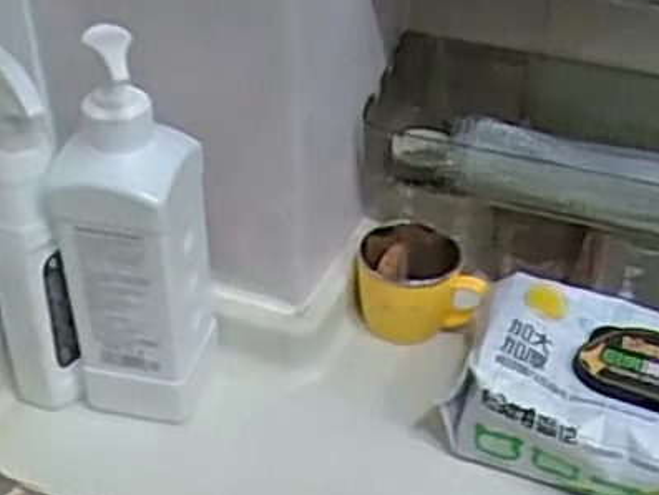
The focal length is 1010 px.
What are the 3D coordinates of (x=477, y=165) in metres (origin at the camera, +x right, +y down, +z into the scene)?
(0.112, -0.062, 0.761)

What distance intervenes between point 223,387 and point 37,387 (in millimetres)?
133

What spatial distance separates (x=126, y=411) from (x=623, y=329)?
36.2 cm

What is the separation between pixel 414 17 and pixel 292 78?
146 mm

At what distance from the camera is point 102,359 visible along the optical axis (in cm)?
71.5

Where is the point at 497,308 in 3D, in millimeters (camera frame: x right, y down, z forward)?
(118, 42, 704)

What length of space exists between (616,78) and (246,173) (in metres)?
0.305

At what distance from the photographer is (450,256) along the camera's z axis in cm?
81.2

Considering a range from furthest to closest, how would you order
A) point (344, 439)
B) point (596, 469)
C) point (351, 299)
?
point (351, 299), point (344, 439), point (596, 469)

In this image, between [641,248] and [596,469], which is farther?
[641,248]

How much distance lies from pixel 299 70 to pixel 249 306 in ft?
0.608

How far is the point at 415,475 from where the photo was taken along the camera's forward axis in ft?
2.347

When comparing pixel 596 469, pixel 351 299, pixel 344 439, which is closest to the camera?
pixel 596 469

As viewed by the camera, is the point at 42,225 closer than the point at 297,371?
Yes

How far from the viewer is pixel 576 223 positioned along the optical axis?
75.5cm

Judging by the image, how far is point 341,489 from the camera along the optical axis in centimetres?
71.2

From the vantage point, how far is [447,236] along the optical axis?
2.704ft

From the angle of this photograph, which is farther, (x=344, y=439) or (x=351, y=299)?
(x=351, y=299)

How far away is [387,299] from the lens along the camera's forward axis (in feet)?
2.586

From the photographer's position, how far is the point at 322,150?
2.488ft

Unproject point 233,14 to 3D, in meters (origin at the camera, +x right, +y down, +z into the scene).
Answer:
(-0.060, -0.147, 0.654)

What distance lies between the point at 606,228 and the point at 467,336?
0.466 ft

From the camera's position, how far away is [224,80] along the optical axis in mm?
696
